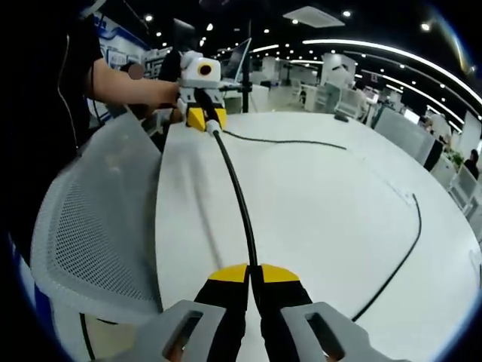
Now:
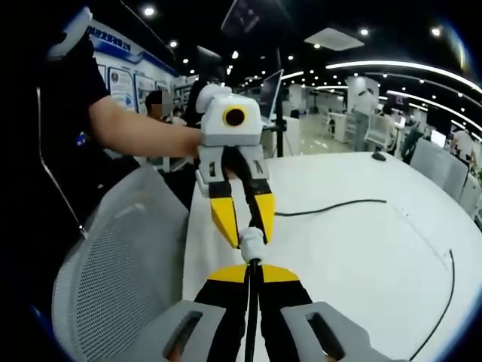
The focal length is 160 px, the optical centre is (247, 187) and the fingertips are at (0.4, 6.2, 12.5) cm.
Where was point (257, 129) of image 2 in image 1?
[218, 78]
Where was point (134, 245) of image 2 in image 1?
[115, 180]
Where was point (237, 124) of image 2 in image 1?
[206, 74]
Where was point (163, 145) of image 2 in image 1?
[148, 94]
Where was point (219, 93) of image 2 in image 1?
[195, 56]
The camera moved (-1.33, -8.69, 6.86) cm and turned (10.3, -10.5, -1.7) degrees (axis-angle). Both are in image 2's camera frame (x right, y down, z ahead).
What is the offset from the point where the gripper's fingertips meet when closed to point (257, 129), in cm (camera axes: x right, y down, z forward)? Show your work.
In image 1: (218, 78)
Lens distortion: too large to triangulate
Depth ≈ 19.1 cm
Right of the camera ≈ 1.3 cm
Down from the camera ≈ -7.3 cm
From the fingertips = (right, down, depth) − fingertips = (1.3, -7.3, 19.1) − (0.4, 6.2, 12.5) = (0.9, -13.5, 6.6) cm
Between the fingers? no
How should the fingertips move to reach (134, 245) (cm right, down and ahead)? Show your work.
In image 1: (115, 180)
Lens distortion: too large to triangulate
Depth ≈ 20.3 cm
Right of the camera ≈ -18.7 cm
Down from the camera ≈ 9.6 cm
From the fingertips = (right, down, depth) − fingertips = (-18.7, 9.6, 20.3) − (0.4, 6.2, 12.5) = (-19.1, 3.4, 7.8) cm
Between the fingers? no
